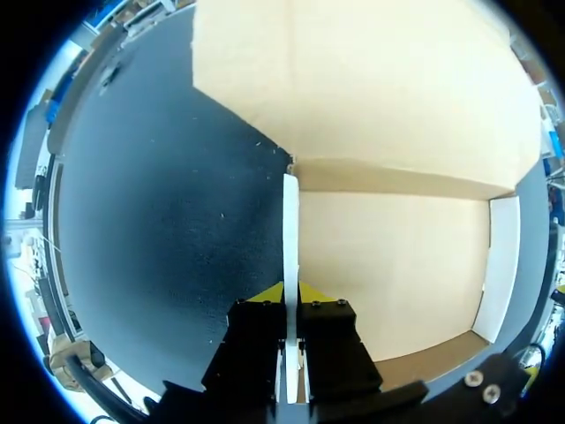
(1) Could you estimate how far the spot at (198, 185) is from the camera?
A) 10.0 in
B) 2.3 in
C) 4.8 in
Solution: C
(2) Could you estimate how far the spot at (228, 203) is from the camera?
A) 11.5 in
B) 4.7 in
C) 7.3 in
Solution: B
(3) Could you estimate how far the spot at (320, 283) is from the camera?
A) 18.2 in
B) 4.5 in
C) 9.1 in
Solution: B
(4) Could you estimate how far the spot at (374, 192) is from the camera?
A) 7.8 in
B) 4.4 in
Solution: B
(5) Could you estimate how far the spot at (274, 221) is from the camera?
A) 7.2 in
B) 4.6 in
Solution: B
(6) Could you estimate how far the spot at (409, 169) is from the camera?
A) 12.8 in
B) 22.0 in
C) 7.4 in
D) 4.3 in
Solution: D
